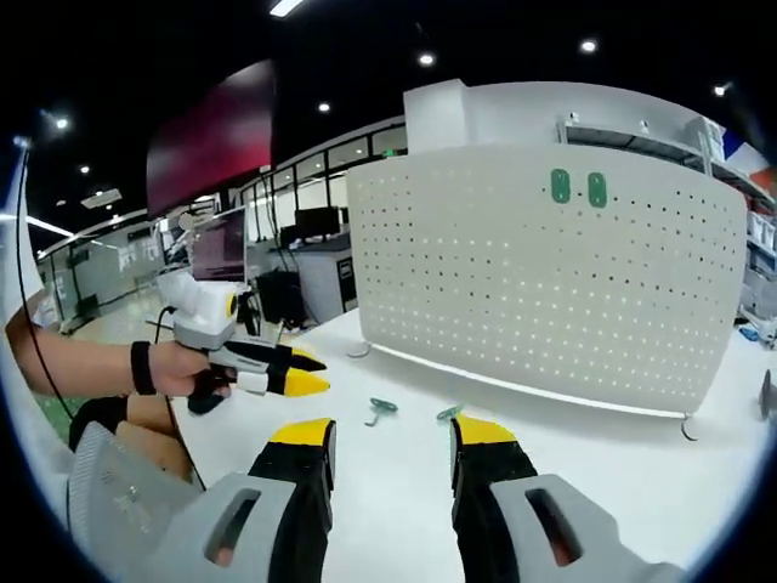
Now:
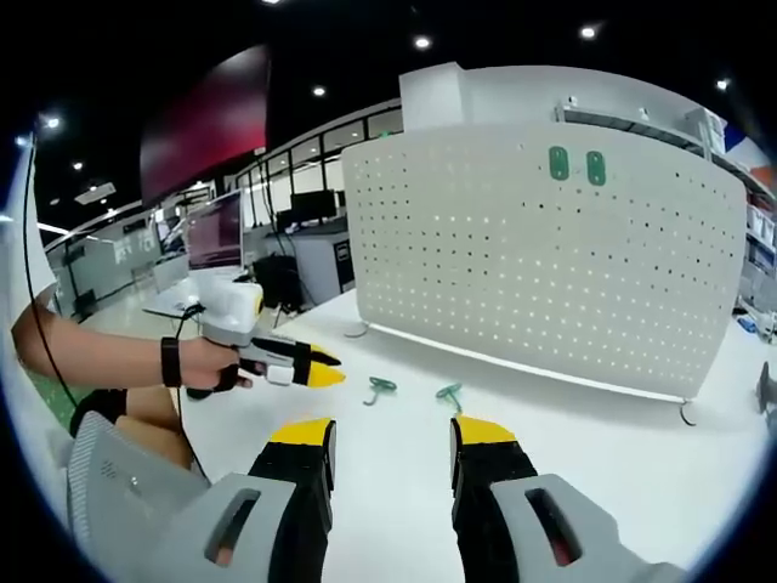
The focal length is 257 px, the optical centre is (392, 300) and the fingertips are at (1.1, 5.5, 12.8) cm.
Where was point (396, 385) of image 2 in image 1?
[397, 407]
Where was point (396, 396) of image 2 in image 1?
[397, 418]
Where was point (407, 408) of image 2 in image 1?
[408, 429]
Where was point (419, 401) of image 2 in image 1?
[420, 422]
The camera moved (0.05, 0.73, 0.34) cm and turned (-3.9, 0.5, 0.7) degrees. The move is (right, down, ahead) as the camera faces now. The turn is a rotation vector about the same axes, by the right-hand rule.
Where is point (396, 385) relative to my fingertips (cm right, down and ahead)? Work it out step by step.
Same point in image 1: (397, 407)
Lens distortion: small
Corrected for the turn = (397, 407) rotated by (3.9, -0.5, -0.7) degrees = (396, 387)
Parallax in y = 387 − 385 = 2 px, too small to triangulate
Estimated depth ≈ 36.0 cm
Right of the camera ≈ 0.6 cm
Down from the camera ≈ 12.4 cm
From the fingertips = (right, down, depth) − fingertips = (0.6, 12.4, 36.0) − (1.1, 5.5, 12.8) = (-0.5, 6.9, 23.2) cm
Would closing now pinch that exact spot? no
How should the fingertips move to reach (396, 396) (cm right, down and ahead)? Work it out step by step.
Same point in image 1: (397, 418)
Lens distortion: small
Corrected for the turn = (397, 418) rotated by (3.9, -0.5, -0.7) degrees = (396, 397)
Parallax in y = 397 − 396 = 1 px, too small to triangulate
Estimated depth ≈ 35.5 cm
Right of the camera ≈ 0.6 cm
Down from the camera ≈ 14.0 cm
From the fingertips = (right, down, depth) − fingertips = (0.6, 14.0, 35.5) − (1.1, 5.5, 12.8) = (-0.5, 8.5, 22.7) cm
Would closing now pinch that exact spot? no
